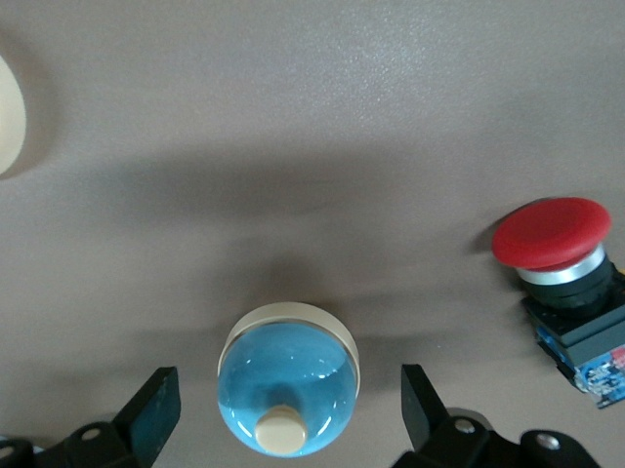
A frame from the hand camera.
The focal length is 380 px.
how far away is the blue bell at pixel (289, 395) from the camera in this shot
[inches] Return JSON.
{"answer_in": 5.6}
Depth to the red push-button at pixel (561, 253), please. [inches] Return JSON.
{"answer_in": 4.9}
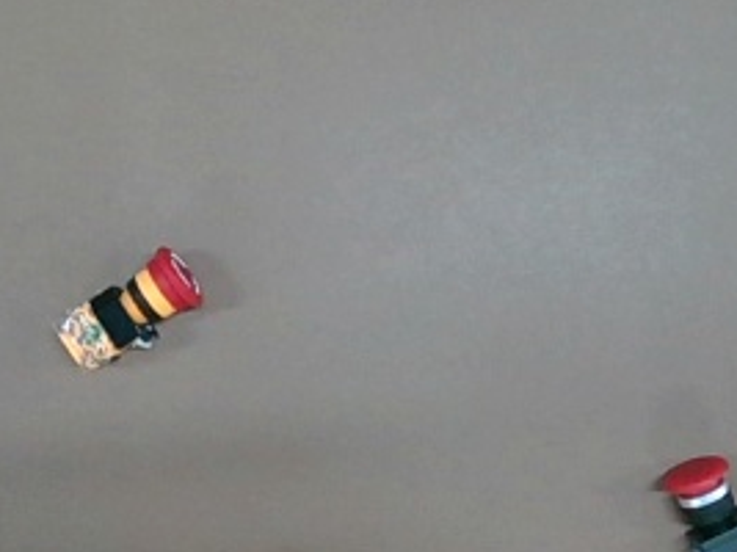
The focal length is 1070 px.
how far away is the spot at pixel (164, 307) from the camera in this shot
[inches] Return JSON.
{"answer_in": 23.2}
Depth to the spot at pixel (484, 150), please. [inches] Return JSON.
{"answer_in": 24.4}
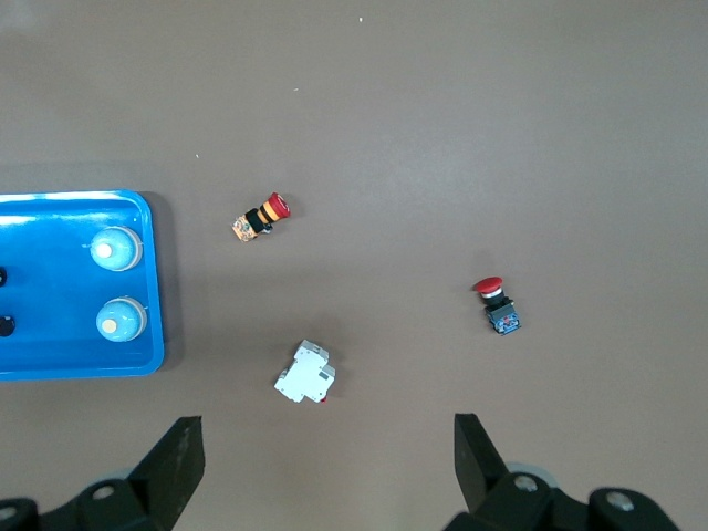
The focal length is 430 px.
how far away is the spot at pixel (336, 511) from the camera in this shot
[inches] Return JSON.
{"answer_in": 26.4}
Depth to the bells at pixel (114, 250), please. [inches] Return JSON.
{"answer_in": 22.7}
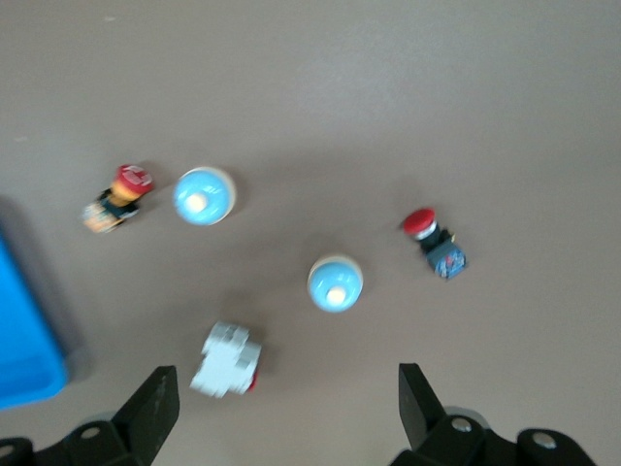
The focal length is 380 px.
how far away is the tray at pixel (23, 329) from the camera in this shot
[inches] Return JSON.
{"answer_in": 19.0}
Depth to the bells at pixel (202, 196), please. [inches] Return JSON.
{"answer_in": 15.3}
